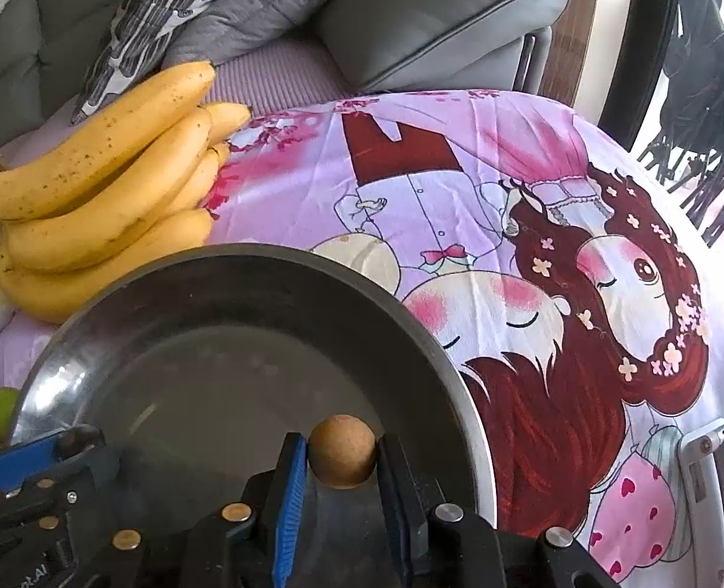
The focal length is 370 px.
Query: How far is the spot at (230, 496) from the spot at (102, 452)? Use cm. Number only.
Result: 6.3
Query: Measure the straight-line distance from the spot at (61, 234) to the spot at (645, 316). Use cm. Number only.
Result: 35.7
Query: quick q: the spot at (61, 234) farther from cam than the spot at (102, 452)? Return a boolean.
Result: True
Query: Farther one, the spot at (307, 121) or the spot at (230, 496)?
Result: spot at (307, 121)
Query: Tell me how far it is between the spot at (249, 575) and the spot at (307, 121). Use cm. Number only.
Result: 34.3
Query: Has the spot at (645, 316) got more than 39cm of space between it and the camera? Return a boolean.
Result: False
Query: Guess how far the spot at (415, 397) is from the lens. Use cm. Number only.
Result: 14.2
